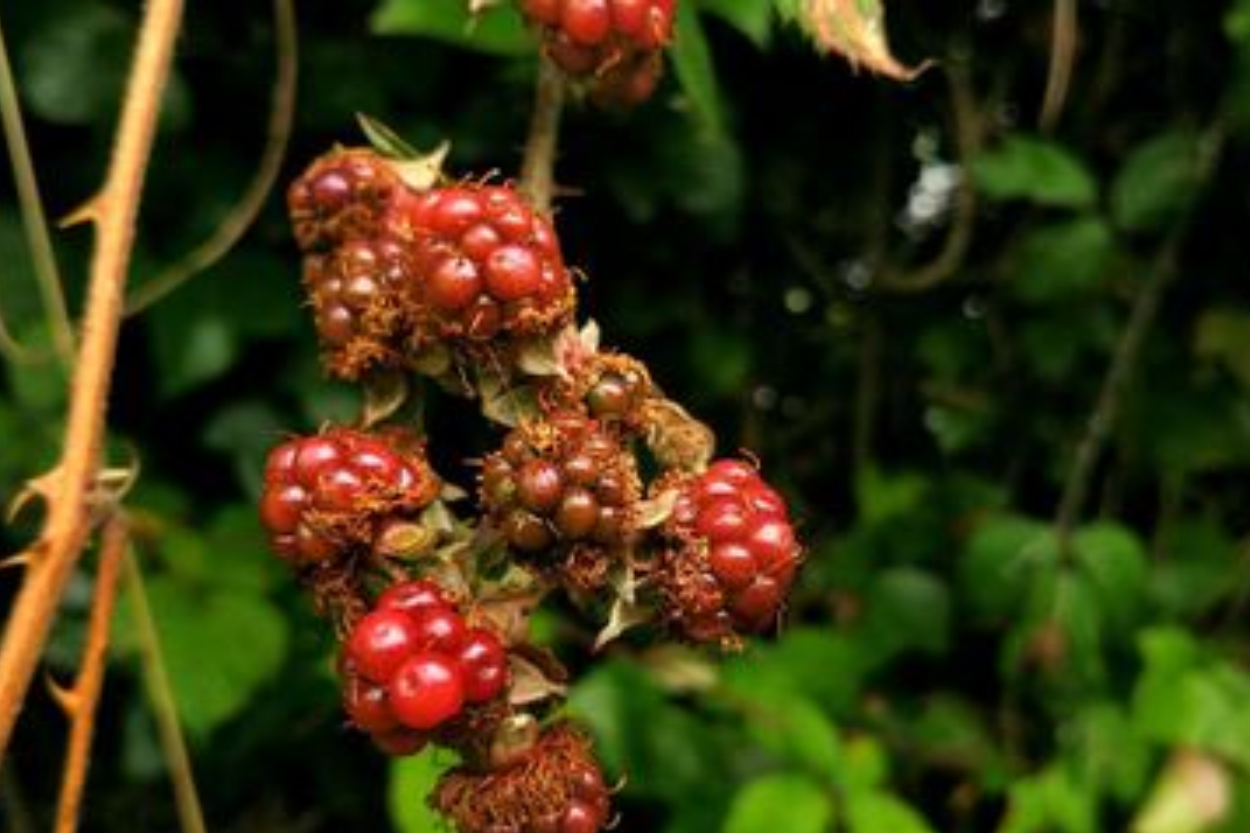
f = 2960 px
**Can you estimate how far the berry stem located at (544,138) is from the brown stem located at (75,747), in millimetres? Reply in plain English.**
From the brown stem located at (75,747) to the berry stem located at (544,138) it is 69 mm.

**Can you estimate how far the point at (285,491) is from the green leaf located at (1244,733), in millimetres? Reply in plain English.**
From the green leaf located at (1244,733) to the point at (285,491) it is 191 mm.

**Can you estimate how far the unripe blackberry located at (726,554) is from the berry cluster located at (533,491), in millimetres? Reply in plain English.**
From the berry cluster located at (533,491) to the unripe blackberry located at (726,554) it is 17 mm.

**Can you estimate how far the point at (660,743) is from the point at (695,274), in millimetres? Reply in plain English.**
From the point at (695,274) to the point at (660,743) it is 76 mm.

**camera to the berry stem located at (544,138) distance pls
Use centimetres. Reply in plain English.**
From the viewpoint of this photo, the berry stem located at (544,138) is 26.7 cm away.

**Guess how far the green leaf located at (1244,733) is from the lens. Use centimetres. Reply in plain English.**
The z-distance from the camera to the green leaf located at (1244,733) is 39.8 cm.

